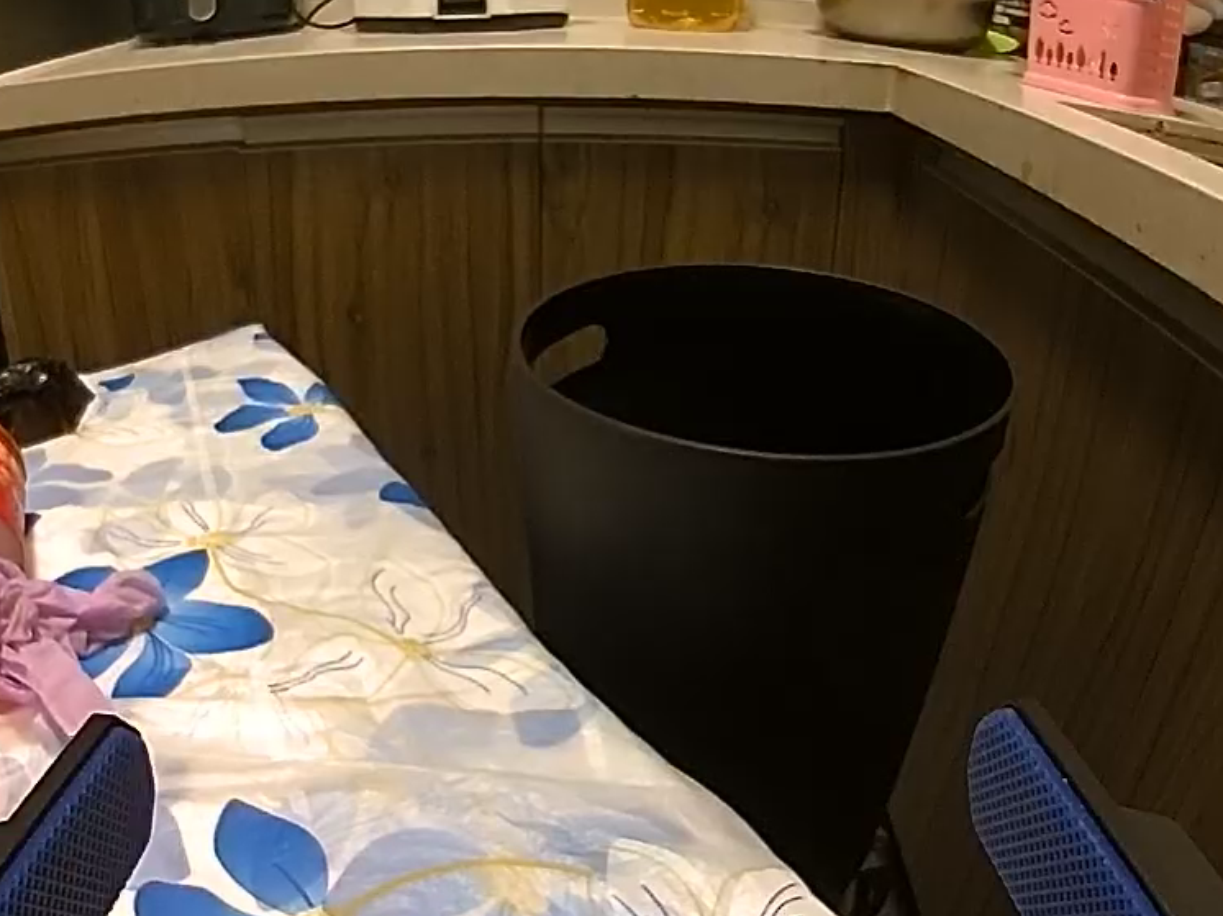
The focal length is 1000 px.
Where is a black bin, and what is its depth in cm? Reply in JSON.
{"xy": [807, 498], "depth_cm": 34.6}
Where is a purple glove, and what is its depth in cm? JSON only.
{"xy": [15, 631], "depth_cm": 31.2}
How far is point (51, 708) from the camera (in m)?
0.29
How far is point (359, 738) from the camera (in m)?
0.31
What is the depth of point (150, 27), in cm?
113.6
